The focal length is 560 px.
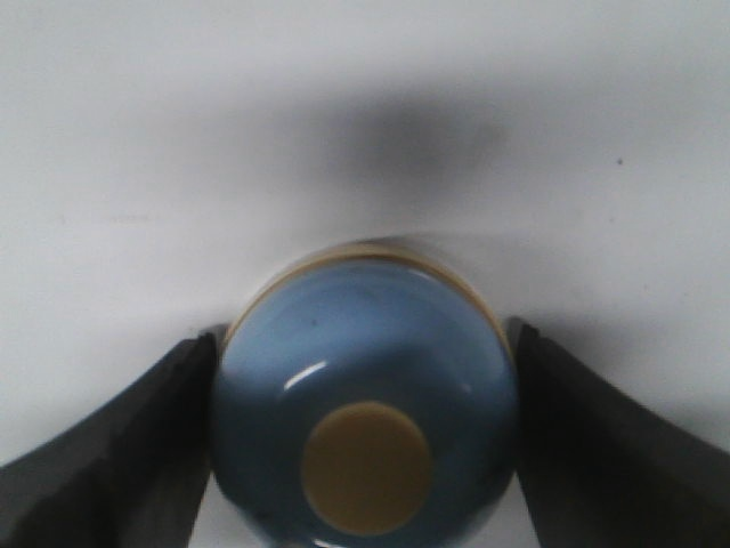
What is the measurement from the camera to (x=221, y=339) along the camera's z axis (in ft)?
0.411

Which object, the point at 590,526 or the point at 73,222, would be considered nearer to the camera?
the point at 590,526

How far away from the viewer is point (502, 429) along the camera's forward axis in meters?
0.097

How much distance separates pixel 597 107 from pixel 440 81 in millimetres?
35

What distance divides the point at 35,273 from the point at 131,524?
67mm

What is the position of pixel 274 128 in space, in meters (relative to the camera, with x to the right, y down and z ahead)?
(-0.020, -0.027, 0.124)

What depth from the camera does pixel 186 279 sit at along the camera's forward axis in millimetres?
125

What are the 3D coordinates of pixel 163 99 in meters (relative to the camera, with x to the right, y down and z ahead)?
(-0.044, -0.032, 0.123)

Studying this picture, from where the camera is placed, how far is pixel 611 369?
5.03 inches

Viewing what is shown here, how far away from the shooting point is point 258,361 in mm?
95

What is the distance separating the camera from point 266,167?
0.124m

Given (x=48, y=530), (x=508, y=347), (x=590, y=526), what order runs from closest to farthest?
(x=48, y=530) → (x=590, y=526) → (x=508, y=347)

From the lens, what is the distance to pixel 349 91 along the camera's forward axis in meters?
0.123

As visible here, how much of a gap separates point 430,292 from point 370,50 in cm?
5.7

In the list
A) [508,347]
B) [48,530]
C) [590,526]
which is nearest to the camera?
[48,530]

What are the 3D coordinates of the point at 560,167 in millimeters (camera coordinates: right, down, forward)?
(43, -18, 125)

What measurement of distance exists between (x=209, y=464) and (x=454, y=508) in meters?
0.050

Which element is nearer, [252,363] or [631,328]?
[252,363]

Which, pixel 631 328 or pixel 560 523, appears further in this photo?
pixel 631 328

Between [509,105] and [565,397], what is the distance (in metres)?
0.064

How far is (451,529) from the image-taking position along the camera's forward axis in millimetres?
95

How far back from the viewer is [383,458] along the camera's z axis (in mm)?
88

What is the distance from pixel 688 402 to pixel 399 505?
79 millimetres
